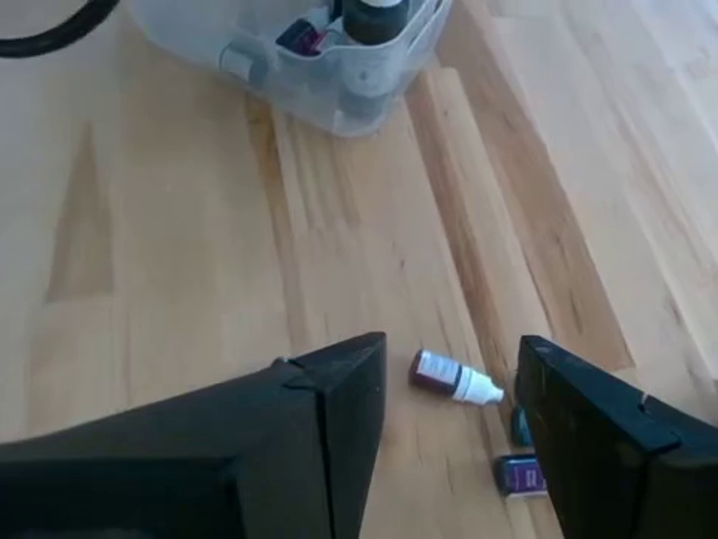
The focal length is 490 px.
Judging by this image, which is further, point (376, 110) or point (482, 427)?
point (376, 110)

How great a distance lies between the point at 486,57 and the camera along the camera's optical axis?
1.145ft

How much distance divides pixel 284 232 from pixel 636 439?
0.242 m

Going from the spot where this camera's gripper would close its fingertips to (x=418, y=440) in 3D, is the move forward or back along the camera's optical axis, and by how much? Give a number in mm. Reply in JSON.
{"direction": "forward", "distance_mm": 135}

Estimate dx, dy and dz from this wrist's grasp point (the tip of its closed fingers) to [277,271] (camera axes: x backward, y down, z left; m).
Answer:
(-0.167, -0.018, 0.067)

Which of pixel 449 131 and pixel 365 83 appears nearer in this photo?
pixel 365 83

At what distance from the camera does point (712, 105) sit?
1.136ft

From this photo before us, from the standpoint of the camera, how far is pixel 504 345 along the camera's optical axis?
26.3 centimetres

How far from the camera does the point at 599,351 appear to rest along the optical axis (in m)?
0.265

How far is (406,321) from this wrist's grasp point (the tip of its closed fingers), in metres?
0.159

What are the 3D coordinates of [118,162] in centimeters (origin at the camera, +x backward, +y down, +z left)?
(-29.7, -6.2, 13.8)

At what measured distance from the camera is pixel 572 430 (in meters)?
0.075

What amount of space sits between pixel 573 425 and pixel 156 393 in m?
0.219

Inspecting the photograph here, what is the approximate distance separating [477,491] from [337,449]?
0.199 meters

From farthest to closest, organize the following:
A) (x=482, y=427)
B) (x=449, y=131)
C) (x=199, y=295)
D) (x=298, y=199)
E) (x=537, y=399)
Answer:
1. (x=449, y=131)
2. (x=298, y=199)
3. (x=199, y=295)
4. (x=482, y=427)
5. (x=537, y=399)

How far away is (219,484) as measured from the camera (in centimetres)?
3.7

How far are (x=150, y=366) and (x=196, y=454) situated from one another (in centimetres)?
22.3

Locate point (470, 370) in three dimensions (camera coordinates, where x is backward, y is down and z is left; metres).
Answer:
(-0.241, 0.051, -0.057)

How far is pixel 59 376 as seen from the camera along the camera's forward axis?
247 mm

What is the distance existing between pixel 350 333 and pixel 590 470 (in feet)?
0.644

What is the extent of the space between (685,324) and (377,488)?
207 mm

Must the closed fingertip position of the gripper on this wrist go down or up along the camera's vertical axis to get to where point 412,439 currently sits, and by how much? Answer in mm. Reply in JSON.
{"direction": "down", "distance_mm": 66}

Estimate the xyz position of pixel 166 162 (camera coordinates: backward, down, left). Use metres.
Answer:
(-0.298, -0.063, 0.111)

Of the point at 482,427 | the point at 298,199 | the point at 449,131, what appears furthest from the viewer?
the point at 449,131

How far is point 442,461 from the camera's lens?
23.8 cm

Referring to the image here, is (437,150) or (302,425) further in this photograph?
(437,150)

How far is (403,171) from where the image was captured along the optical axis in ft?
1.003
